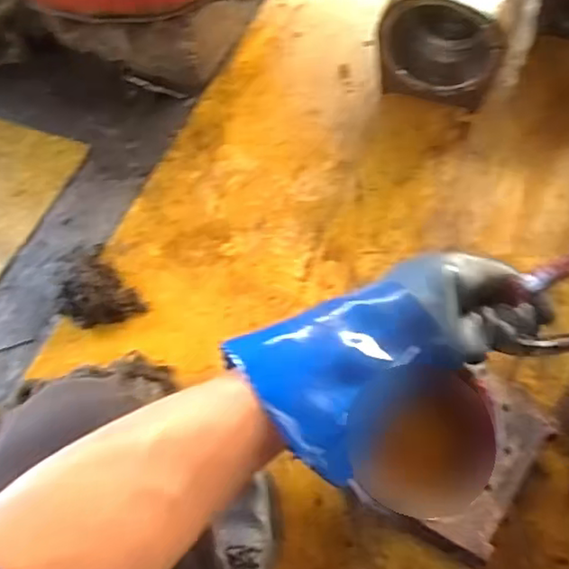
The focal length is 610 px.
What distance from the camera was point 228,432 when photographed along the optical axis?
36.1cm

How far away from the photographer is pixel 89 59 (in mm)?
1235

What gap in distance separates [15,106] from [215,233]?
539 millimetres

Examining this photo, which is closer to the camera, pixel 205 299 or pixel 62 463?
pixel 62 463

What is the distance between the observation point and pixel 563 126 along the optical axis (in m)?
1.076

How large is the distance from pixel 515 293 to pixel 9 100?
3.755 feet

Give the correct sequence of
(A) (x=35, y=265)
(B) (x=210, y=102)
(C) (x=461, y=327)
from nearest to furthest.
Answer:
(C) (x=461, y=327), (A) (x=35, y=265), (B) (x=210, y=102)

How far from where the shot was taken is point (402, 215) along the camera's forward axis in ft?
3.333

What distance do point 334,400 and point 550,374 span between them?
61.1cm

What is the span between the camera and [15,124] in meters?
1.165

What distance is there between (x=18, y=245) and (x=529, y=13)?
42.42 inches

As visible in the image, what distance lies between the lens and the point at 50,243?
1.035 metres

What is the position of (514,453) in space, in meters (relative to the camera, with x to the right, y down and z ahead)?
(0.270, 0.194, 0.750)

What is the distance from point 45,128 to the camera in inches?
45.68

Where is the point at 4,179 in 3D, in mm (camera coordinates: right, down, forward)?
(-525, -199, 1110)

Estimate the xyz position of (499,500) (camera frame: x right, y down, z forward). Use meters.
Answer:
(0.243, 0.241, 0.729)

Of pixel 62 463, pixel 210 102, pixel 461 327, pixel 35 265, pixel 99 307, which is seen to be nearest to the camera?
pixel 62 463

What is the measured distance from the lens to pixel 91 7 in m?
1.028

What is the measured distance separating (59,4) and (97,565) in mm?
993

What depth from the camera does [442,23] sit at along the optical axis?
109.8 cm

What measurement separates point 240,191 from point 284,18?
0.450 m

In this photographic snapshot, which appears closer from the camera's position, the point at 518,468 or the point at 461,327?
the point at 461,327
